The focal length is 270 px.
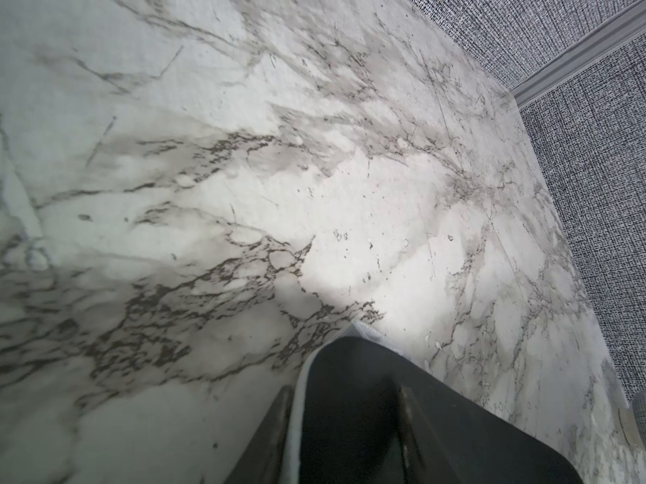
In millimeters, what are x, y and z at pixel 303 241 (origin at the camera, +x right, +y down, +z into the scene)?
(-9, 0, 131)

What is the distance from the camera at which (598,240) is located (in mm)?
519

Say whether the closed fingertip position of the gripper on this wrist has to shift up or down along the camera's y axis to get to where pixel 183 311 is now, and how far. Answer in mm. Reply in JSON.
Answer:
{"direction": "up", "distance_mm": 30}

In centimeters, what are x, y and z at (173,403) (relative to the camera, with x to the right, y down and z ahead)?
(-4.6, 4.7, 8.5)

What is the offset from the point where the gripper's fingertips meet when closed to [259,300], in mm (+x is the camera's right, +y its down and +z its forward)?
(-31, -30, 16)

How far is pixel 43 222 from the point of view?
8.0cm

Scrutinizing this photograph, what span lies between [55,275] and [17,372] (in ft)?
0.075

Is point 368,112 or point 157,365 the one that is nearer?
point 157,365

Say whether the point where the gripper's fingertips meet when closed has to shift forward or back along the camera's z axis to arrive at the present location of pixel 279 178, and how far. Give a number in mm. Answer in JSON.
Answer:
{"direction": "forward", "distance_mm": 39}

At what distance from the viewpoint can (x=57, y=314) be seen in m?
0.076

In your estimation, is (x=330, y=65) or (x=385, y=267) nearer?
(x=385, y=267)

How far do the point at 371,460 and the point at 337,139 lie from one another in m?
0.150

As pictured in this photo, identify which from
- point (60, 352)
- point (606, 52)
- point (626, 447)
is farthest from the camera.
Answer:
point (606, 52)

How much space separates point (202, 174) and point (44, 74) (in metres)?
0.050

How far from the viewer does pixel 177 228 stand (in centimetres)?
10.0

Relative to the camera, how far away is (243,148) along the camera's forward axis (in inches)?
4.96

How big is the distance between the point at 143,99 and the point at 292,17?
0.120m

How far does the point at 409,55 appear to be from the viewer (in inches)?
10.98

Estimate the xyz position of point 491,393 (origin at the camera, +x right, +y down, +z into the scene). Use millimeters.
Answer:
(125, 105, 192)

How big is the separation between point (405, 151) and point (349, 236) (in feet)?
0.350

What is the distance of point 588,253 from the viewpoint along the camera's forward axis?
1.742ft

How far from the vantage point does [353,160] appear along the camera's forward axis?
0.564 ft

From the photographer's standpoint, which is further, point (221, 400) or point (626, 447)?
point (626, 447)

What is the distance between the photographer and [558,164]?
22.27 inches

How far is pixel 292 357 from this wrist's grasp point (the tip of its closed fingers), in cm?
2.6

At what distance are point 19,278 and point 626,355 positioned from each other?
2.669 feet

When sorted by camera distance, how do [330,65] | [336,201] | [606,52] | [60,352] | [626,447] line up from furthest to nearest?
[606,52] > [626,447] > [330,65] > [336,201] > [60,352]
